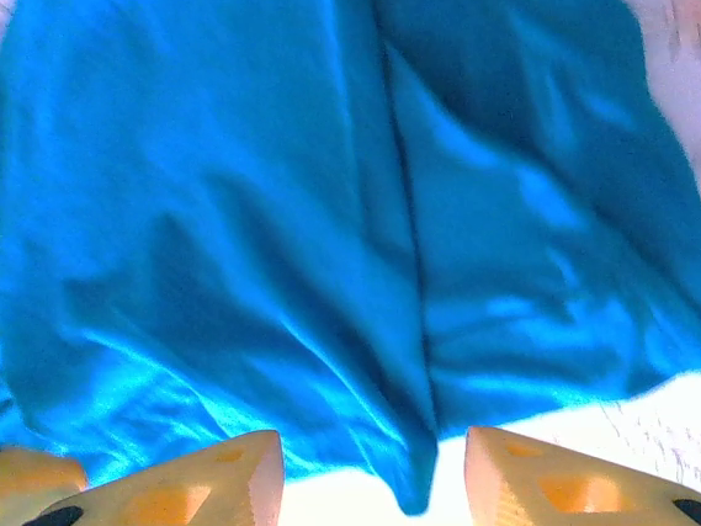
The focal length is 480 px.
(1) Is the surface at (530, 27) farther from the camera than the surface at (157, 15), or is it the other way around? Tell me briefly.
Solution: the surface at (157, 15)
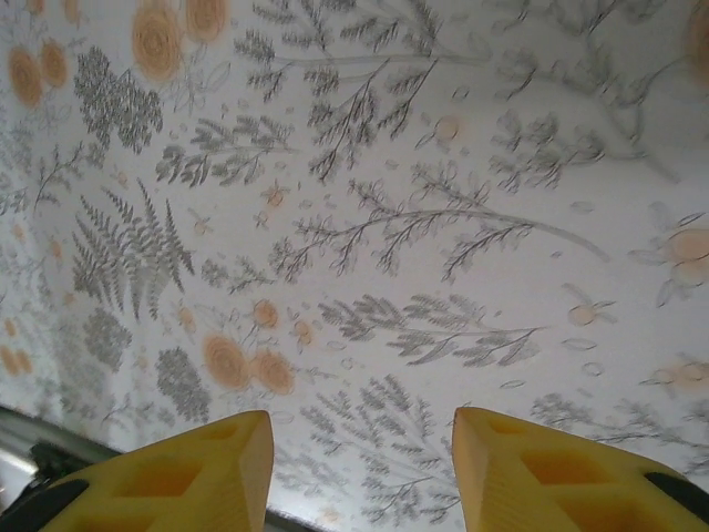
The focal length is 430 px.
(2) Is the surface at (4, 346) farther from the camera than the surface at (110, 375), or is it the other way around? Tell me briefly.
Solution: the surface at (4, 346)
